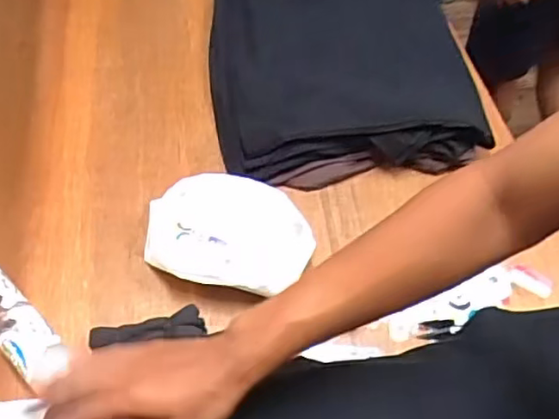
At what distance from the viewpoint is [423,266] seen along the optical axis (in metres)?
0.46

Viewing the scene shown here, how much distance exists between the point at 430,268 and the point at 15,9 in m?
0.95

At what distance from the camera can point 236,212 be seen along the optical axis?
0.76 meters

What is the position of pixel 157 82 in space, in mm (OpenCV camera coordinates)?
(-192, -199, 929)

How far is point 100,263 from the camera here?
2.394ft

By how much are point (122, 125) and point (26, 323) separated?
34.5cm

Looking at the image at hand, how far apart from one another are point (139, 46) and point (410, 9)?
487mm

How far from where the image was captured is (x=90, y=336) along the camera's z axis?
2.139 ft

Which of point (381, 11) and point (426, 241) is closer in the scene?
point (426, 241)

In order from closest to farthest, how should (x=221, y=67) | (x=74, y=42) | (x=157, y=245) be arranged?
(x=157, y=245) < (x=74, y=42) < (x=221, y=67)

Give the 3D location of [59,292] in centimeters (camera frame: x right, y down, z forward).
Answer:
(-26.8, 10.1, 70.7)

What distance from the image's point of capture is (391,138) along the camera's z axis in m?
0.82

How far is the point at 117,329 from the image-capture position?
2.169 ft

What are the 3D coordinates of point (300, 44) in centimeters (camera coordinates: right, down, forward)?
(3.6, -29.9, 110.1)

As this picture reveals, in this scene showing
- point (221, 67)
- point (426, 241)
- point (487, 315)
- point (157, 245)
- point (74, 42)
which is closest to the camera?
point (426, 241)

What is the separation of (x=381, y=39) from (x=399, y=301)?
77.2 centimetres

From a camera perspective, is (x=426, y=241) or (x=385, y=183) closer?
(x=426, y=241)

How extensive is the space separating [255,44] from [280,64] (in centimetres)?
6.3

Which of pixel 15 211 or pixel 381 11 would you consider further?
pixel 381 11

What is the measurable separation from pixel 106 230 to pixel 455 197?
47.2 cm

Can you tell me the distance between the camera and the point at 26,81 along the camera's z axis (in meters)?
0.89

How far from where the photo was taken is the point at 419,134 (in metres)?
0.82

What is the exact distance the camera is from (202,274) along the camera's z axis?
0.71 m
